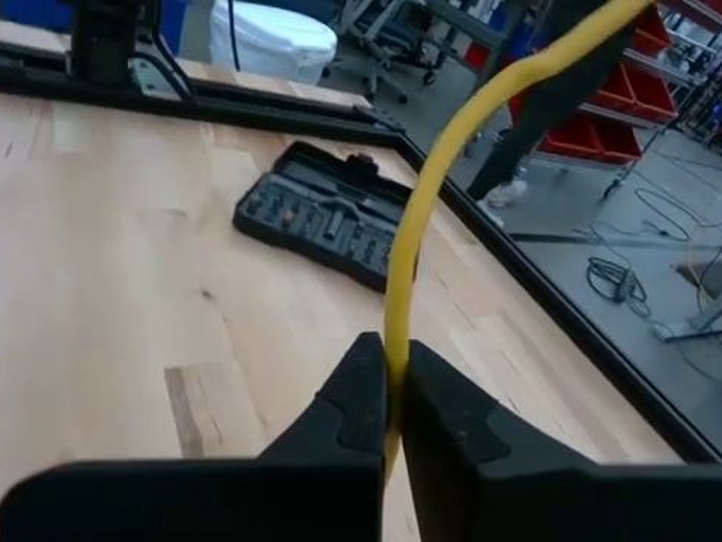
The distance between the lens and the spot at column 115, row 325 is 28.0 cm.
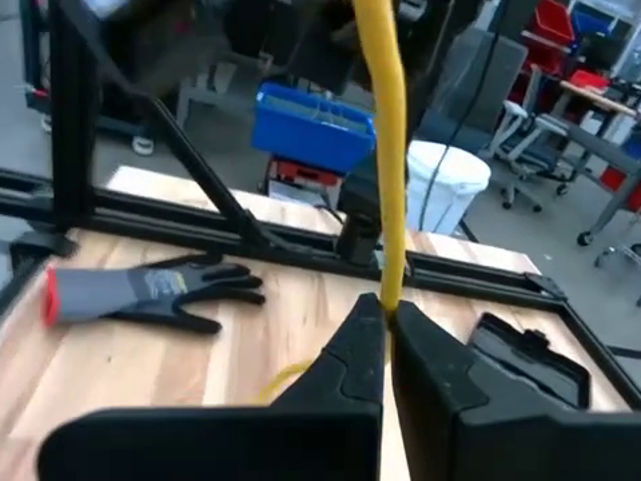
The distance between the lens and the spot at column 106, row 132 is 238.0 cm.
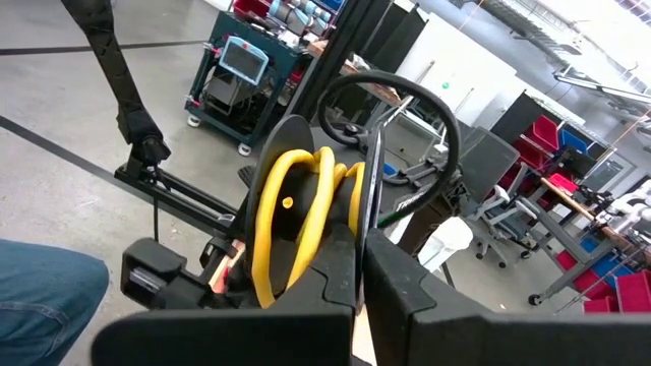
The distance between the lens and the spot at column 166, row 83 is 292.6 cm.
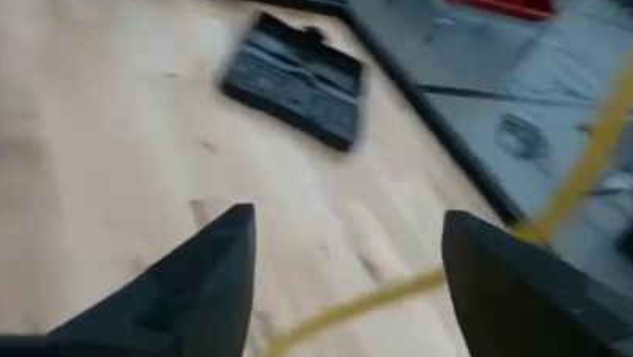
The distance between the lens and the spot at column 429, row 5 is 341.4 cm.
